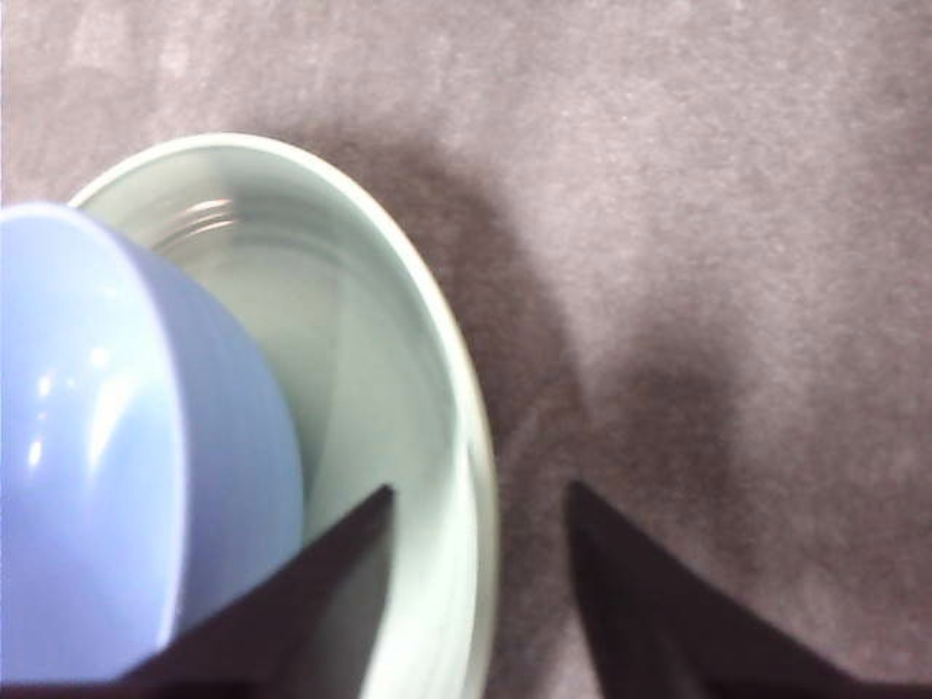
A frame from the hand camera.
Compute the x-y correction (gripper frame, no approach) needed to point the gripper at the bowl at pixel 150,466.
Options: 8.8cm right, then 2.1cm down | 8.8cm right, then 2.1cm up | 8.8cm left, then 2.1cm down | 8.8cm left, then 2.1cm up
8.8cm left, then 2.1cm down

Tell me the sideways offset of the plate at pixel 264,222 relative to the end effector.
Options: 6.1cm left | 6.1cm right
6.1cm left

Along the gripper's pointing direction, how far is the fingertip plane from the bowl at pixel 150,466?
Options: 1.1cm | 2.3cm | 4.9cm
4.9cm

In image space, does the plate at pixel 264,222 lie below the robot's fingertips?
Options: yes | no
no

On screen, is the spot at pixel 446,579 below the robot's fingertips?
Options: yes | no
yes

